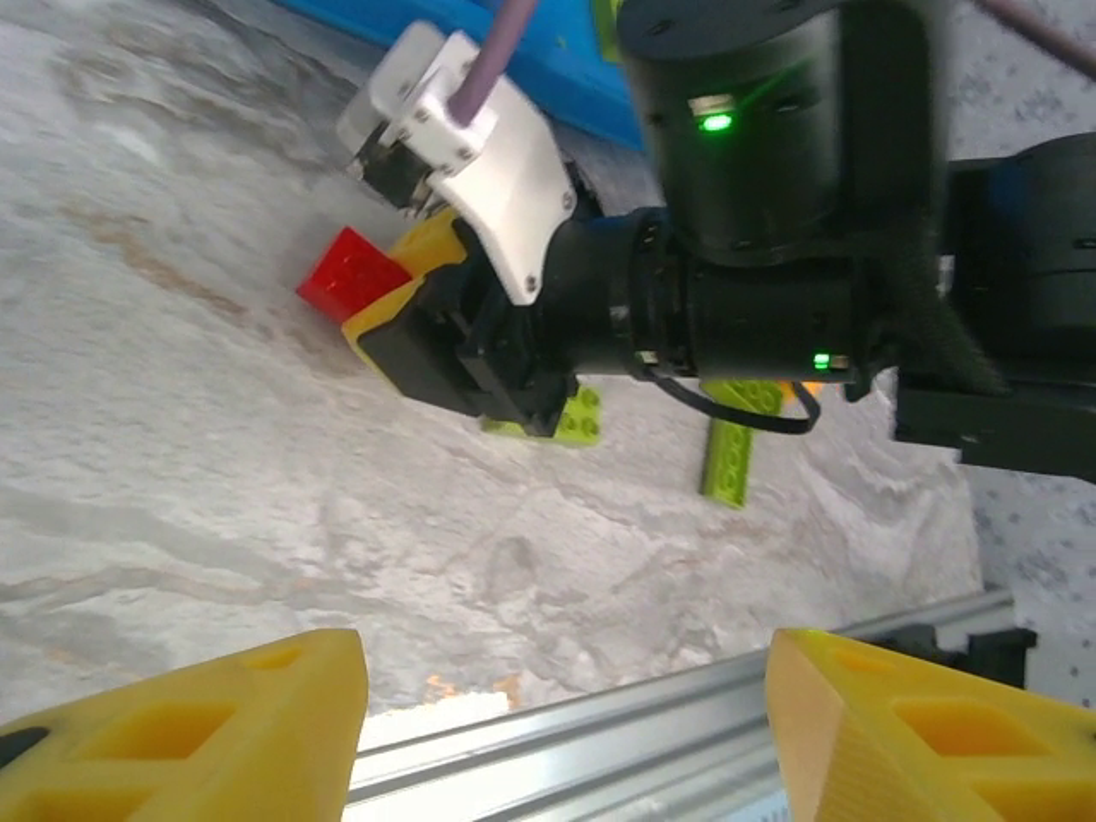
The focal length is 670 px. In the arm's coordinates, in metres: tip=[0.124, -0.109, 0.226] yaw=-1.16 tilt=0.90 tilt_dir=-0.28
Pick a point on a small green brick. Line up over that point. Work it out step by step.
Small green brick: pixel (579, 420)
Going straight down, the gripper lands at: (218, 589)
Error right in the picture ~ 0.170 m
Error up in the picture ~ 0.085 m
Picture right, in the arm's axes = (cos(yaw), sin(yaw)) = (cos(-1.16), sin(-1.16)) = (0.399, -0.917)
Picture up, in the arm's axes = (-sin(yaw), cos(yaw)) = (0.917, 0.399)
Move = error right * picture right + error up * picture up = 0.170 * (0.399, -0.917) + 0.085 * (0.917, 0.399) = (0.146, -0.122) m
Target = tip + move = (0.124, -0.109) + (0.146, -0.122) = (0.270, -0.231) m
Length of the move = sqrt(0.146**2 + (-0.122)**2) = 0.190 m
Lined up already (within 0.02 m)? 0.190 >= 0.02, so no
